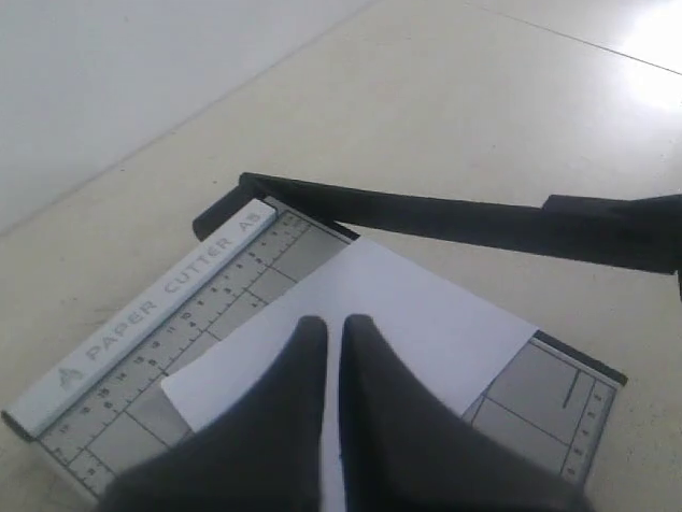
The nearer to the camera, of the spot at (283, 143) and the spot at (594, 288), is the spot at (594, 288).
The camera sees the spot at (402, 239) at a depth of 0.35m.
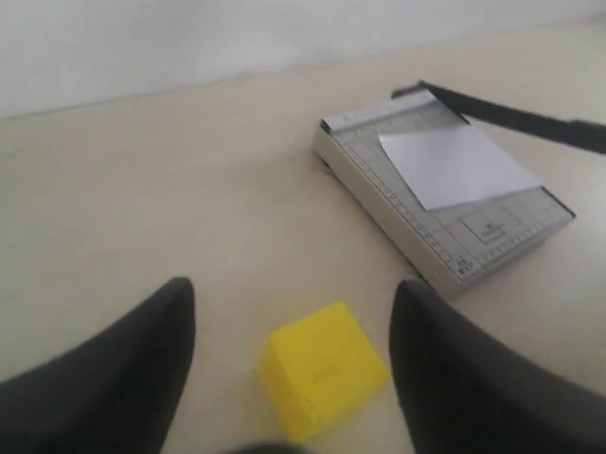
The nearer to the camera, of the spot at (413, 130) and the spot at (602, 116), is the spot at (413, 130).
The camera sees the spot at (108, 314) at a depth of 0.35m.
